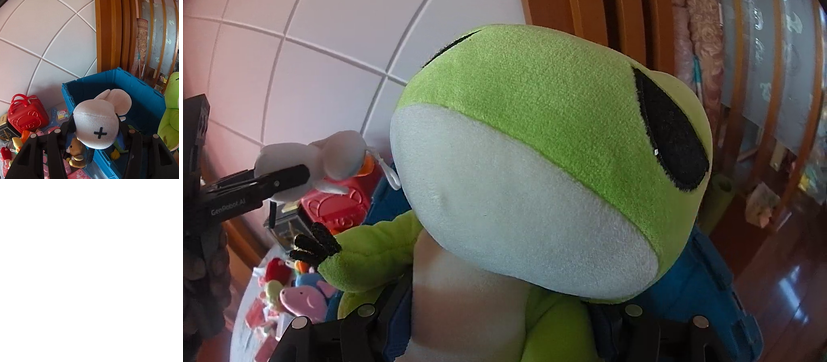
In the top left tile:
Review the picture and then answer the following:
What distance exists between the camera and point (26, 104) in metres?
0.42

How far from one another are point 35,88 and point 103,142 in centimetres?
64.8

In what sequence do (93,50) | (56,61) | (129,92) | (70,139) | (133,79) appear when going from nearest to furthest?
1. (70,139)
2. (133,79)
3. (129,92)
4. (56,61)
5. (93,50)

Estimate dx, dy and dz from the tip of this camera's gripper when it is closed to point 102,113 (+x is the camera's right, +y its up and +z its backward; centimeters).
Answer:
(0.7, 1.6, 4.3)

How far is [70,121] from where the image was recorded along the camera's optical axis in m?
0.09

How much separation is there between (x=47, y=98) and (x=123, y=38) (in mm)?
863

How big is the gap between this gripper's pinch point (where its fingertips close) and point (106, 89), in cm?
50.1

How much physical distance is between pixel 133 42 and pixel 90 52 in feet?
1.60

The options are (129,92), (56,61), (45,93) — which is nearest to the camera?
(129,92)

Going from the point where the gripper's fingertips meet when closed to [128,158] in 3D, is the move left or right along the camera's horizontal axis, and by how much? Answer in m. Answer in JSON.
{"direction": "right", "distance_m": 0.021}

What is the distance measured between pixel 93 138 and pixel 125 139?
1.32 inches

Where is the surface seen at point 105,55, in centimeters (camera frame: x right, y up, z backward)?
(12.7, 28.3, -65.9)

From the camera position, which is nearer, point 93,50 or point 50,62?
point 50,62

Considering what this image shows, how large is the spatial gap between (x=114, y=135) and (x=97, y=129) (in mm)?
22

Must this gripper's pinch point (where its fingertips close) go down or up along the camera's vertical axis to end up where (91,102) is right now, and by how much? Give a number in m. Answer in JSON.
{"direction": "up", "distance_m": 0.025}

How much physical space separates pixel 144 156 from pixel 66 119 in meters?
0.59

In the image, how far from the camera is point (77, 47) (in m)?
0.61

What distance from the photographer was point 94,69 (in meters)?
0.81

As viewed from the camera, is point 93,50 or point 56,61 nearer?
point 56,61

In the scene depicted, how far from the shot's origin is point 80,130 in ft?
0.28

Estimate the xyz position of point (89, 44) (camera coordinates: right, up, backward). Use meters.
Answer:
(-0.002, 0.388, -0.648)

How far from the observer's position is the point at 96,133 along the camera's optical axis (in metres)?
0.08

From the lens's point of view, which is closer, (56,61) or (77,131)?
(77,131)

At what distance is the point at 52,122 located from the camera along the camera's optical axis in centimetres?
58.0

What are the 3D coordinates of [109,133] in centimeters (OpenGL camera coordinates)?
(2.0, -4.5, -7.7)

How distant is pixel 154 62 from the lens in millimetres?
1015

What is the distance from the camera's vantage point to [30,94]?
54.9 centimetres
